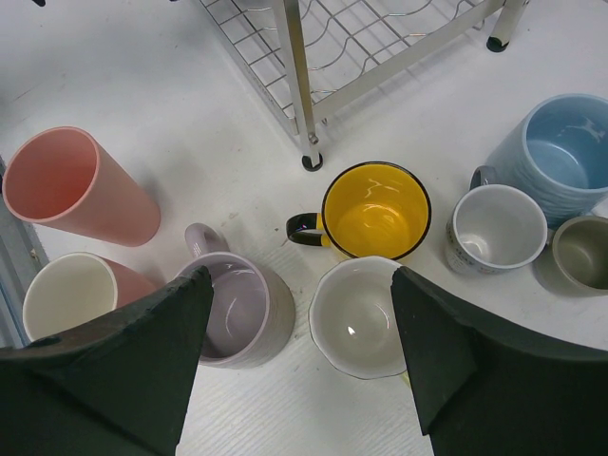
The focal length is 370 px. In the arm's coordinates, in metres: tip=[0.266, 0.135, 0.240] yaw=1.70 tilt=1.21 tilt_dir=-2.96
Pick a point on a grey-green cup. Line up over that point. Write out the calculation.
Grey-green cup: at (573, 263)
Spot straight below the gripper: (326, 309)
Error right in the picture: about 0.224 m
Error up in the picture: about 0.049 m
Picture right, in the arm's axes = (cos(yaw), sin(yaw)) = (cos(1.70), sin(1.70)) = (-0.129, 0.992)
Picture up, in the arm's axes = (-sin(yaw), cos(yaw)) = (-0.992, -0.129)
Move = error right * picture right + error up * picture up = 0.224 * (-0.129, 0.992) + 0.049 * (-0.992, -0.129) = (-0.078, 0.216) m
New position = tip + move = (0.266, 0.135) + (-0.078, 0.216) = (0.188, 0.351) m
Length of the move = sqrt((-0.078)^2 + 0.216^2) = 0.230 m
Lined up to begin with (within 0.02 m)? 0.230 >= 0.02, so no
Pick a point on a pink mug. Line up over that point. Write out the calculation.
Pink mug: at (64, 184)
Spot straight below the gripper: (326, 309)
Error right in the picture: about -0.251 m
Error up in the picture: about 0.122 m
Picture right, in the arm's axes = (cos(yaw), sin(yaw)) = (cos(1.70), sin(1.70)) = (-0.129, 0.992)
Picture up, in the arm's axes = (-sin(yaw), cos(yaw)) = (-0.992, -0.129)
Move = error right * picture right + error up * picture up = -0.251 * (-0.129, 0.992) + 0.122 * (-0.992, -0.129) = (-0.089, -0.265) m
New position = tip + move = (0.266, 0.135) + (-0.089, -0.265) = (0.177, -0.130) m
Length of the move = sqrt((-0.089)^2 + (-0.265)^2) = 0.280 m
Lined up to begin with (within 0.02 m)? 0.280 >= 0.02, so no
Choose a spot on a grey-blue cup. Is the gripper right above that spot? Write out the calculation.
Grey-blue cup: at (554, 156)
Spot straight below the gripper: (326, 309)
Error right in the picture: about 0.228 m
Error up in the picture: about 0.160 m
Picture right, in the arm's axes = (cos(yaw), sin(yaw)) = (cos(1.70), sin(1.70)) = (-0.129, 0.992)
Picture up, in the arm's axes = (-sin(yaw), cos(yaw)) = (-0.992, -0.129)
Move = error right * picture right + error up * picture up = 0.228 * (-0.129, 0.992) + 0.160 * (-0.992, -0.129) = (-0.188, 0.206) m
New position = tip + move = (0.266, 0.135) + (-0.188, 0.206) = (0.078, 0.341) m
Length of the move = sqrt((-0.188)^2 + 0.206^2) = 0.279 m
Lined up (within 0.02 m)? 0.279 >= 0.02, so no
